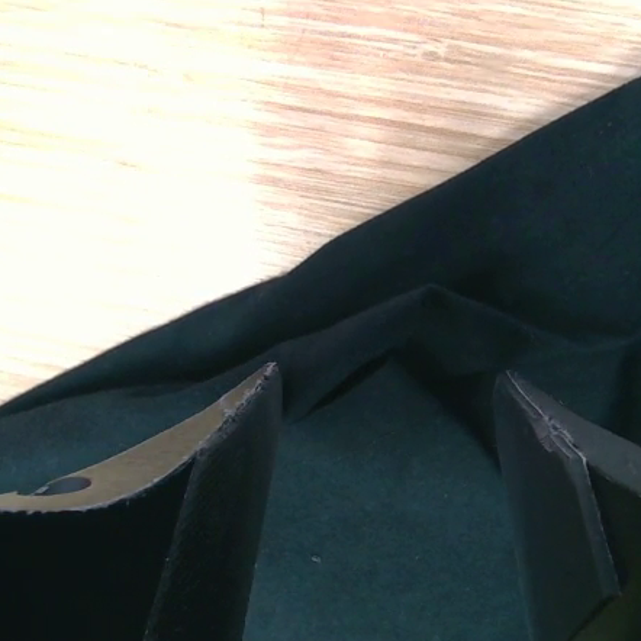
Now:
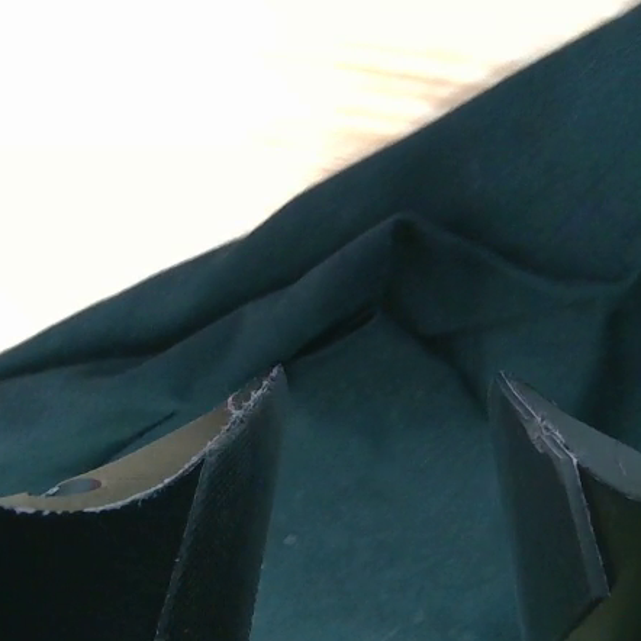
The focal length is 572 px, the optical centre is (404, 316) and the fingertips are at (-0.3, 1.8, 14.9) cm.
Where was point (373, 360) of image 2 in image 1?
[397, 395]
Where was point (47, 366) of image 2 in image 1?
[100, 387]
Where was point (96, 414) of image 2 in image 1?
[139, 431]
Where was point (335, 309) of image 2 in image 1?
[365, 351]
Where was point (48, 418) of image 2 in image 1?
[97, 434]
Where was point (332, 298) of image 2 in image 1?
[360, 337]
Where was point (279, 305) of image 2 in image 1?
[313, 345]
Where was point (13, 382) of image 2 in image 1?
[70, 401]
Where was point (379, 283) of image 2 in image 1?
[404, 324]
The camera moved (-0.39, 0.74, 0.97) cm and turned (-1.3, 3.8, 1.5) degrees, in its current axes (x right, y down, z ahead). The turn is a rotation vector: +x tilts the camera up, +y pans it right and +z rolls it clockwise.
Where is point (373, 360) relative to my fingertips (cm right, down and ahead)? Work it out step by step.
Same point in image 1: (397, 395)
Lens distortion: small
Without the rotation = (397, 395) rotated by (1.3, -3.8, -1.5) degrees = (361, 383)
Disparity in y = 383 - 360 = 23 px
Pixels from centre = 383 - 316 = 67 px
Depth = (focal length * move down - pixels from centre * move ahead) / disparity = (572 * 0.74 - 67 * 0.97) / 23 = (423.28 - 64.99) / 23 = 358.29 / 23 = 15.6 cm
Right of the camera = (x - centre x) * depth / focal length = (373 - 404) * 15.6 / 572 = -0.8 cm
Down from the camera = (y - centre y) * depth / focal length = (360 - 316) * 15.6 / 572 = 1.2 cm
Offset = (right, down, depth) - fingertips = (-0.8, 1.2, 15.6) - (-0.3, 1.8, 14.9) = (-0.5, -0.6, 0.7) cm
If I closed now, would that point be between the fingertips? maybe
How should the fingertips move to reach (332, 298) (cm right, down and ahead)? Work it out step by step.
Same point in image 1: (360, 337)
Lens distortion: small
Without the rotation = (360, 337) rotated by (1.3, -3.8, -1.5) degrees = (322, 326)
Disparity in y = 326 - 298 = 28 px
Pixels from centre = 326 - 316 = 10 px
Depth = (focal length * move down - pixels from centre * move ahead) / disparity = (572 * 0.74 - 10 * 0.97) / 28 = (423.28 - 9.7) / 28 = 413.58 / 28 = 14.8 cm
Right of the camera = (x - centre x) * depth / focal length = (332 - 404) * 14.8 / 572 = -1.9 cm
Down from the camera = (y - centre y) * depth / focal length = (298 - 316) * 14.8 / 572 = -0.5 cm
Offset = (right, down, depth) - fingertips = (-1.9, -0.5, 14.8) - (-0.3, 1.8, 14.9) = (-1.6, -2.3, -0.1) cm
If I closed now, would that point be between the fingertips? no
